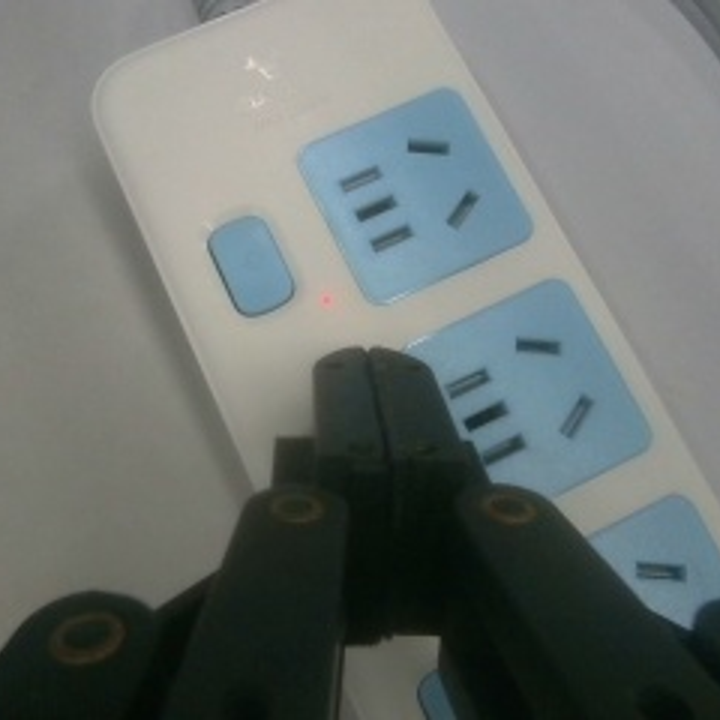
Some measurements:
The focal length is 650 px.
(1) Which way should the camera turn, right or left, for the blue switch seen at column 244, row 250 to still be visible after whatever is at the centre of the current view has left the frame?
Solution: left
(2) To centre the blue switch in the photo, should the camera be panned right or left?
Solution: left
